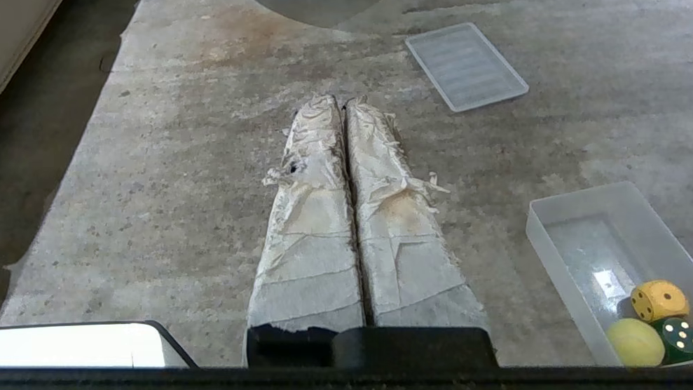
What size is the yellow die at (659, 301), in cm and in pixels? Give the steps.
Physical span: about 5.3 cm
Endpoints: (654, 280), (663, 318)
Span in pixels = sqrt((663 - 654)^2 + (318 - 280)^2) = 39 px
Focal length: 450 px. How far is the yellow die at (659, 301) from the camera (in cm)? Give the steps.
Distance = focal length * physical span / span in pixels = 450 * 5.3 / 39 = 61.2 cm
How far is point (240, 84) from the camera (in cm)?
113.1
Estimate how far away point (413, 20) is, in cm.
121.7
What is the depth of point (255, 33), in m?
1.27
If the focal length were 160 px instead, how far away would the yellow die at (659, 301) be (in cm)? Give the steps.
Distance = focal length * physical span / span in pixels = 160 * 5.3 / 39 = 21.7 cm
